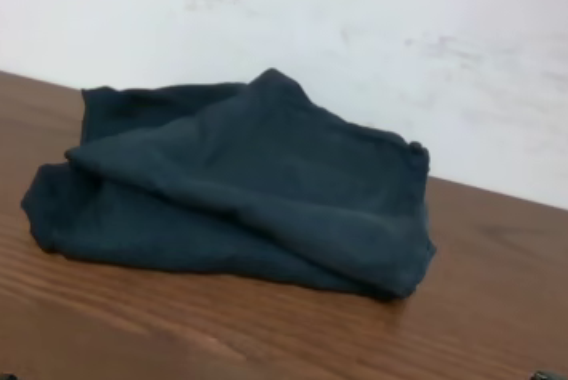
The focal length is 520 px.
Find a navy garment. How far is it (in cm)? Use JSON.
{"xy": [210, 199], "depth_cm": 37.0}
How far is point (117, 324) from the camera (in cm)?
32.9
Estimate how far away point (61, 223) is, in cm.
37.2
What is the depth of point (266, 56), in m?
0.57
